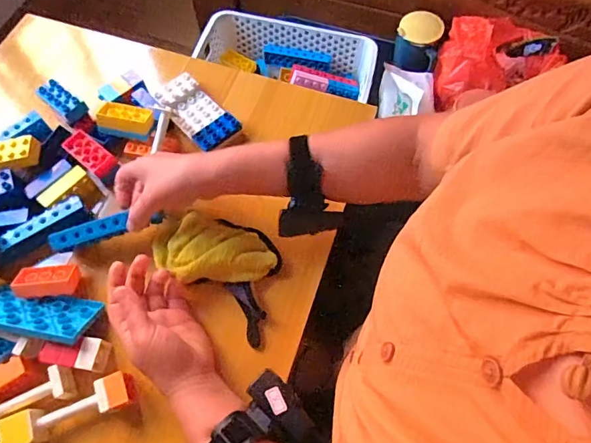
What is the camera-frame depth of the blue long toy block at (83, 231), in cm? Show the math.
Edges: (49, 246), (127, 220)
True size across the line of sight ≈ 9.5 cm
Apparent size = √((127 − 49)² + (246 − 220)²) = 82 px
Focal length ≈ 440 px
Depth = focal length × true size ÷ apparent size = 440 × 9.5 ÷ 82 = 51.0 cm
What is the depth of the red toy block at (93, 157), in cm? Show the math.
Edges: (68, 136), (112, 173)
True size across the line of sight ≈ 7.3 cm
Apparent size = √((112 − 68)² + (173 − 136)²) = 57 px
Depth = focal length × true size ÷ apparent size = 440 × 7.3 ÷ 57 = 56.4 cm
